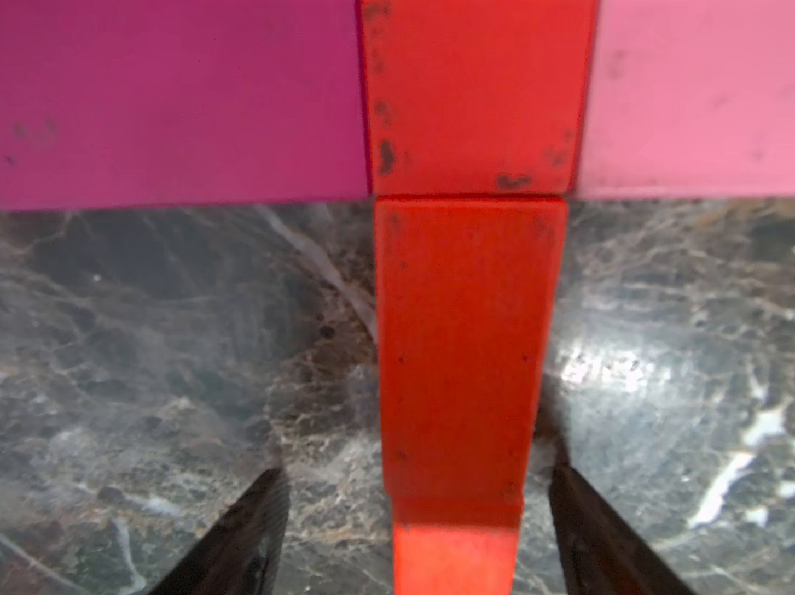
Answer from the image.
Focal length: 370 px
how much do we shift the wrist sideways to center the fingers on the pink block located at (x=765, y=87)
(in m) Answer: right: 0.046 meters
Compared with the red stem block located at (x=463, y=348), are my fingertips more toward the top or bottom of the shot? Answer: bottom
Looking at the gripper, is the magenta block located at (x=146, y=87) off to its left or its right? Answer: left
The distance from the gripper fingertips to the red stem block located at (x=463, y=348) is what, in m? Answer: approx. 0.051 meters
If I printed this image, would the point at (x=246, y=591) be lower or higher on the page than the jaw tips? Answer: lower
